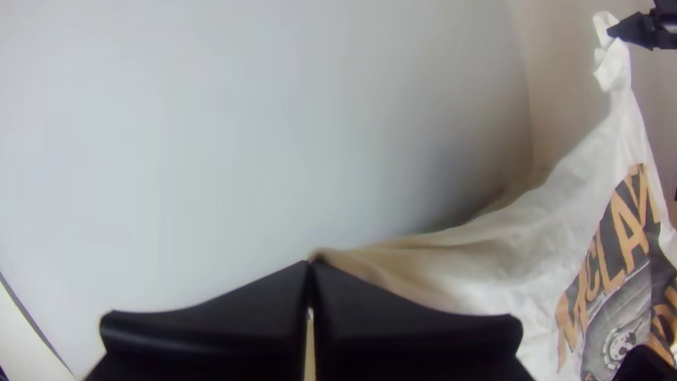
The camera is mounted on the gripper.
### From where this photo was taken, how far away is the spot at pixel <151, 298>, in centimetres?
Approx. 61.4cm.

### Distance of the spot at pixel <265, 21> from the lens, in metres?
Approx. 0.569m.

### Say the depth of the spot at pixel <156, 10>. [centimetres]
Approx. 46.9cm.

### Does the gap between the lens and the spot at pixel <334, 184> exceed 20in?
Yes.

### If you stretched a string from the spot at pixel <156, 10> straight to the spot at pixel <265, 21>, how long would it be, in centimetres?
Approx. 24.0cm.

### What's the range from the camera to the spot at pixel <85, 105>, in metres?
Approx. 0.456m.

